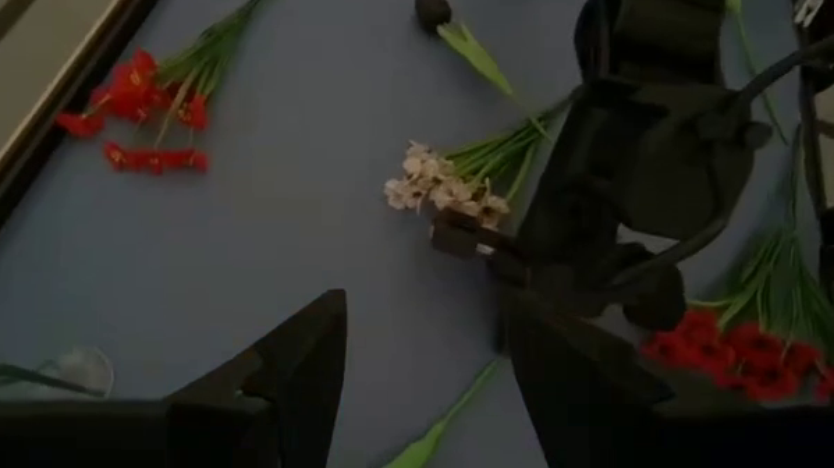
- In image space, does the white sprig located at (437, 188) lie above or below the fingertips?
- Above
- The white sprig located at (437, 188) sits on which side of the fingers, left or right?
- Right
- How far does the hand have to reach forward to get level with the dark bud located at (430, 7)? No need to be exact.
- 43 centimetres
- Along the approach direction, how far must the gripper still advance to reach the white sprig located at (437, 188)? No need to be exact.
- 27 centimetres
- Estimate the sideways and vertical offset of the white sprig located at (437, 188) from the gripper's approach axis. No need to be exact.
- 3 centimetres right, 4 centimetres down
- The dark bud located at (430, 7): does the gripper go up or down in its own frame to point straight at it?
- Up
